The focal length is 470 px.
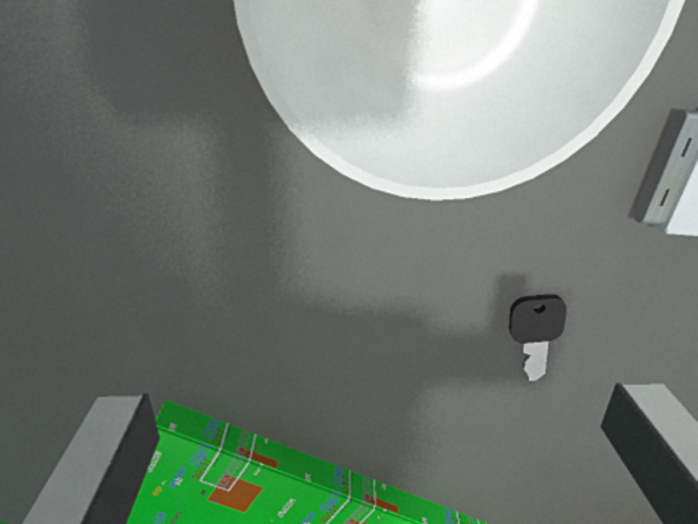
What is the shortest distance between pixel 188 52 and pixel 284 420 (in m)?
0.14

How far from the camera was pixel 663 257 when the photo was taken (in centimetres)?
15.4

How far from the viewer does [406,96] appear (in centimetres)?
12.5

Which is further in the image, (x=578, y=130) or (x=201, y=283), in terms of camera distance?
(x=201, y=283)

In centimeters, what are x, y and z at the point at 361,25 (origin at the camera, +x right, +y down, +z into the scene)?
(0.3, -5.9, 11.7)

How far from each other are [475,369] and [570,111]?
0.10m

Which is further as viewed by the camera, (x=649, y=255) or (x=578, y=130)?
(x=649, y=255)

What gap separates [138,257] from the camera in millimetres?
154

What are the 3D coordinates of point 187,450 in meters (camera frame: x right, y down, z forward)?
(-0.062, 0.072, 0.180)

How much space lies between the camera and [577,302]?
0.16 metres

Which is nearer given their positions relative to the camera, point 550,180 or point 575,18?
point 575,18

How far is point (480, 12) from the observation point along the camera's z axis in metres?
0.12

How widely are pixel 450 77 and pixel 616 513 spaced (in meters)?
0.22

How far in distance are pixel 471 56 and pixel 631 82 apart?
3.8cm

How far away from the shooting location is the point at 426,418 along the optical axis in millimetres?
190

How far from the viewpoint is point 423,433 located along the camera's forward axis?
0.636 feet

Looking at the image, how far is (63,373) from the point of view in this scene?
179 millimetres
